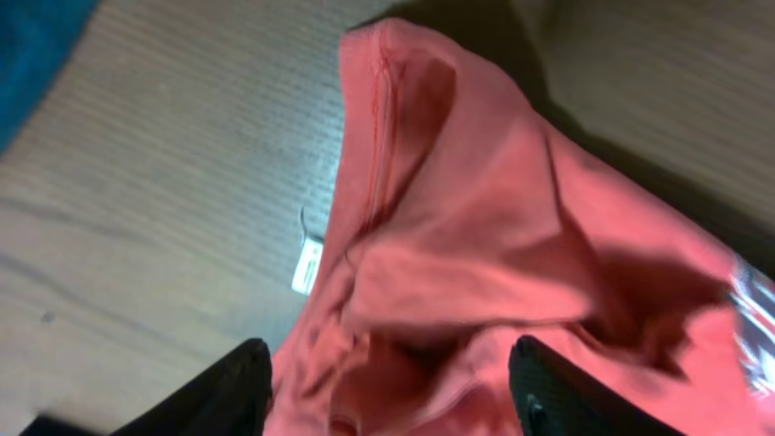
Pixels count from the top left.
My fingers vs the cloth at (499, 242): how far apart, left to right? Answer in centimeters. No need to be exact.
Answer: It comes to 4 cm to the right.
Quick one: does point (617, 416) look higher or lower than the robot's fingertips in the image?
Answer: In the image, point (617, 416) appears lower than the robot's fingertips.
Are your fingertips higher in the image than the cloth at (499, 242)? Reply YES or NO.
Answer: NO.
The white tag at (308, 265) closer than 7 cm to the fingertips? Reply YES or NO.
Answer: NO
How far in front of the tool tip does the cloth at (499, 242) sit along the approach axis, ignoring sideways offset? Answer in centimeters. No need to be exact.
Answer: 5 cm forward.
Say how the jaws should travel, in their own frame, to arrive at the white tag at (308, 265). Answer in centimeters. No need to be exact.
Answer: The gripper should go 4 cm to the left, 3 cm down and 9 cm forward.
